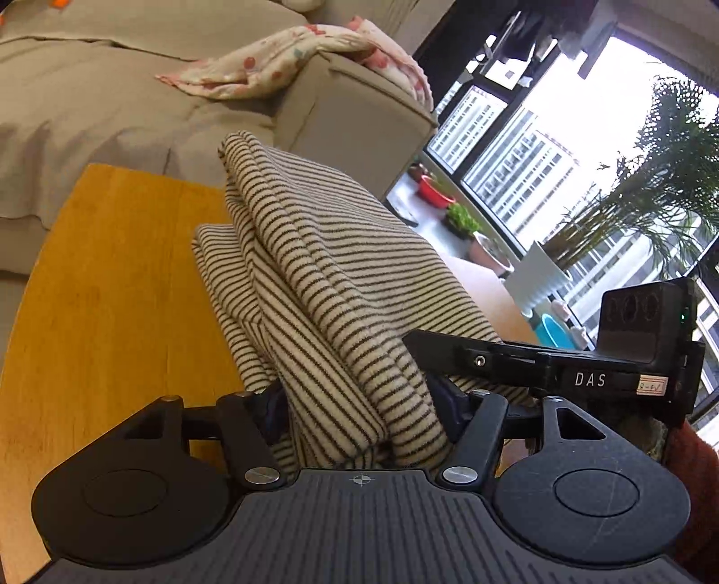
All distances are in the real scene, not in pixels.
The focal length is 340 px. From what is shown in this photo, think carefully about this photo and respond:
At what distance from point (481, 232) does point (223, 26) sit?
6.988ft

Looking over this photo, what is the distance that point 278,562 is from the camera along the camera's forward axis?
38mm

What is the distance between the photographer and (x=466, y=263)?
0.442m

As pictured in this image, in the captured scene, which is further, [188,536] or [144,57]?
[144,57]

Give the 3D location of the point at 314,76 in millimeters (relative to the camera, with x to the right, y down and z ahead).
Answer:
(-75, -377, 481)

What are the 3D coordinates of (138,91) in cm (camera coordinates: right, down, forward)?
(-41.1, -38.4, 43.7)

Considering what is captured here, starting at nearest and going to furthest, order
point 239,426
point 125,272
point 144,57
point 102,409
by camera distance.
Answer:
point 239,426
point 102,409
point 125,272
point 144,57

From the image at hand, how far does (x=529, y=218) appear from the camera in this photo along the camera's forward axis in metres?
2.287

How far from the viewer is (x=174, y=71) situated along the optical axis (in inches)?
21.57

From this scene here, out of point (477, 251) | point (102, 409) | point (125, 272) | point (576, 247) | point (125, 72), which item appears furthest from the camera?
point (477, 251)

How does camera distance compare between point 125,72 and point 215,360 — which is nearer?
point 215,360

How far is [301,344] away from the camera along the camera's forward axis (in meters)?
0.111

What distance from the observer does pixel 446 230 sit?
2240 mm

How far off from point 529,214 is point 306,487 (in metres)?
2.673

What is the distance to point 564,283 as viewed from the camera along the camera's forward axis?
1.614 metres

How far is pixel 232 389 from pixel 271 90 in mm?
642

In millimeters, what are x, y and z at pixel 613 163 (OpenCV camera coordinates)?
(1652, -868, 1584)

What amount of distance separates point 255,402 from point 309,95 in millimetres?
536

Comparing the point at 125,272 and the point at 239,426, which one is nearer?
the point at 239,426

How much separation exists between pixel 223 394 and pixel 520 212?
266.8 cm

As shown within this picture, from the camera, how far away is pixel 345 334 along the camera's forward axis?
0.114 m

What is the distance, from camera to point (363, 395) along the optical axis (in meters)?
0.110

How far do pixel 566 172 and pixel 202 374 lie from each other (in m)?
2.601
